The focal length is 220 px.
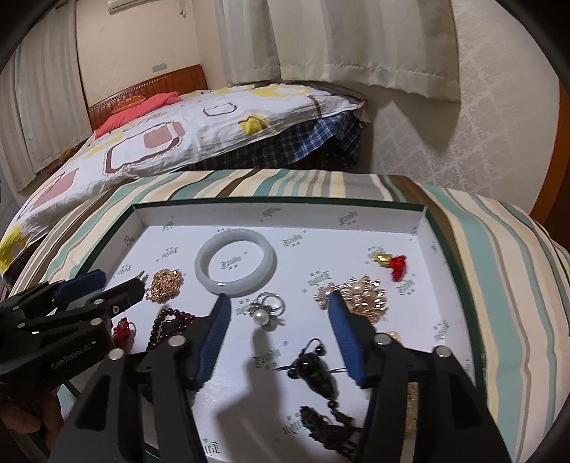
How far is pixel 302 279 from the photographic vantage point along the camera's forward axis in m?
0.170

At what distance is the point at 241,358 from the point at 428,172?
0.809 m

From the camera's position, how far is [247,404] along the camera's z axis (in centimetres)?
10.6

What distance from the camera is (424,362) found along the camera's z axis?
0.061 metres

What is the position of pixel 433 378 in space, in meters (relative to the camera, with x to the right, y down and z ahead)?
(0.053, 0.046, 0.049)

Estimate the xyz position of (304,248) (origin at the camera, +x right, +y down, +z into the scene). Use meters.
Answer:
(0.024, 0.003, 0.193)

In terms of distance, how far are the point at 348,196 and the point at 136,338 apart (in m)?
0.252

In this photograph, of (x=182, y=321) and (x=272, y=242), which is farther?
(x=272, y=242)

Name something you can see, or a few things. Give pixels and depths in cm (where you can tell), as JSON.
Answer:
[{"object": "pearl ring", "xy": [265, 309]}, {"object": "white bangle", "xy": [235, 266]}, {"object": "dark bead charm", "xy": [313, 370], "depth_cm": 10.8}]

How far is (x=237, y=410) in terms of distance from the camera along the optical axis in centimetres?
10.3

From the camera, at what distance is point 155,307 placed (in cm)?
16.0

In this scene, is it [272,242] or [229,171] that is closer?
[272,242]

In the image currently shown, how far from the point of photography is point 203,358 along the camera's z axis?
0.069 meters

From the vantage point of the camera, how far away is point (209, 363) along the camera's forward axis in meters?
0.073

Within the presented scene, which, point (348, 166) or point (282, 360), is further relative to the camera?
point (348, 166)

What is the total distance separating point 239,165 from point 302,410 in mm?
638

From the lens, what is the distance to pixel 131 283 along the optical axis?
0.428ft

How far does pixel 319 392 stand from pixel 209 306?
0.103 metres
